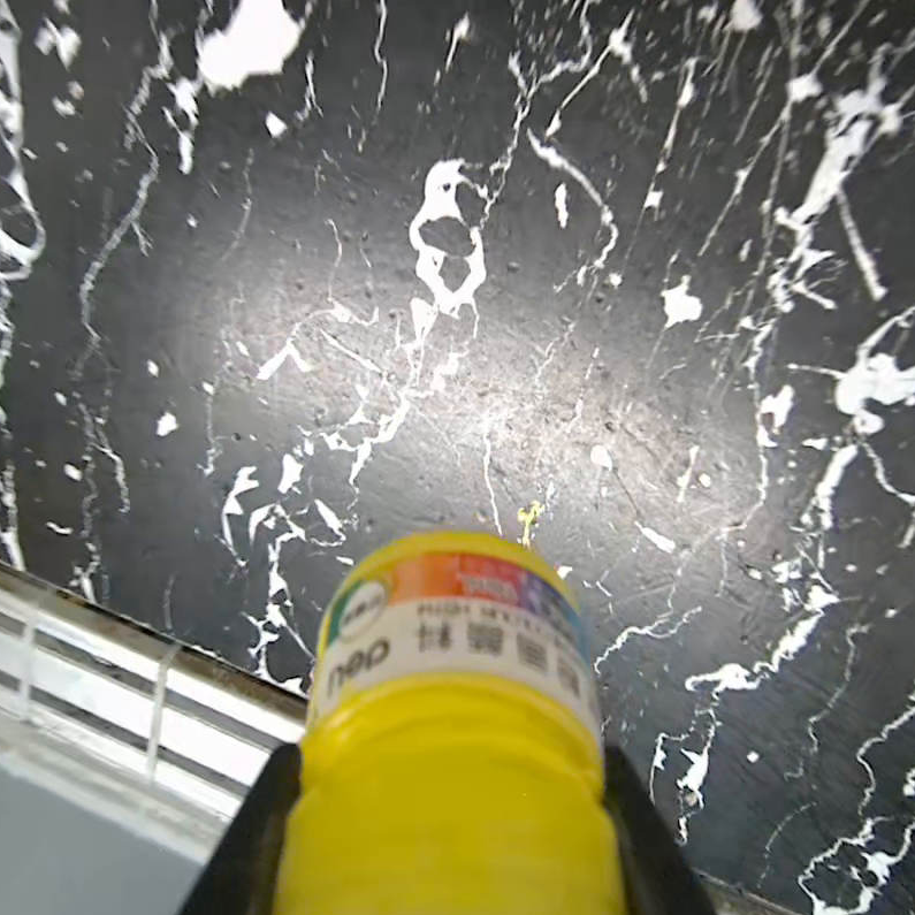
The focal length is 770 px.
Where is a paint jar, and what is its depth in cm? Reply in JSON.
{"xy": [447, 881], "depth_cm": 6.3}
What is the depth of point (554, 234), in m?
0.224
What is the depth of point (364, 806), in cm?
6.9
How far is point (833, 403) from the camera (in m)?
0.219
